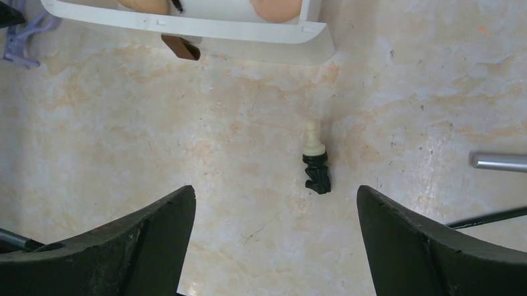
> Is the target, the thin dark pencil, left or right of where the fingers are? Use a full sentence.
From the hand's current position, the thin dark pencil is to the right.
> In gripper-forward terms, how far away is the thin dark pencil from the tips, in cm? Use a full sentence.
In the pointing direction, the distance still to close between the jaws and the thin dark pencil is 3.6 cm.
